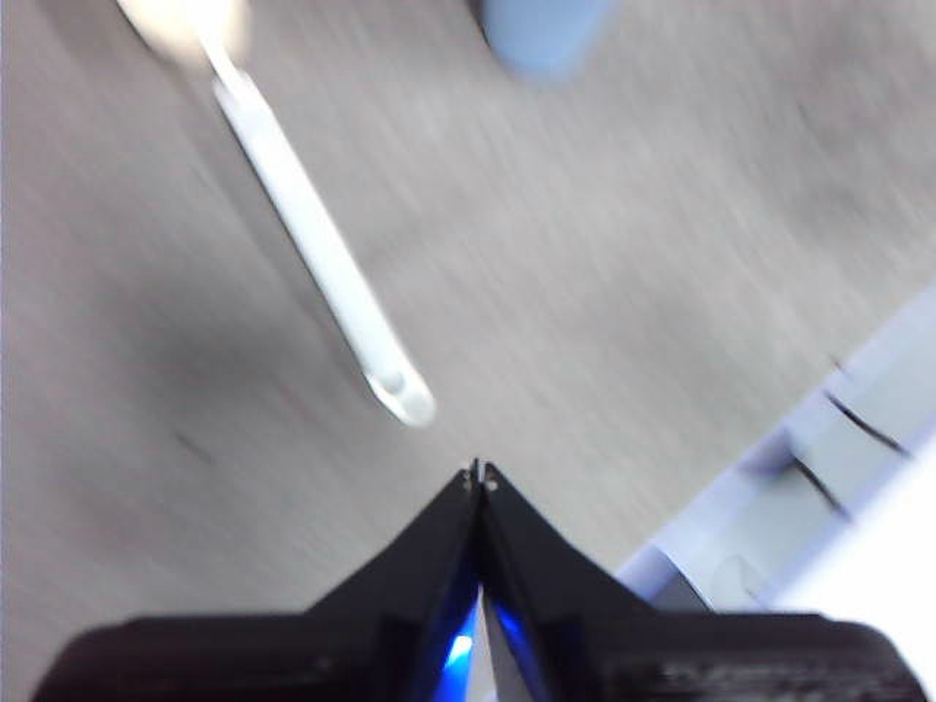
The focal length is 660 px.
Q: Give me a length estimate for the brush handle at pixel <398, 386>. No need to be exact.
A: 185 millimetres
Q: Can you estimate how wide the brush handle at pixel <398, 386> actually is? No need to be exact.
A: 19 millimetres
Q: Camera-to-brush handle at pixel <398, 386> range? No need to be exact.
A: 298 millimetres
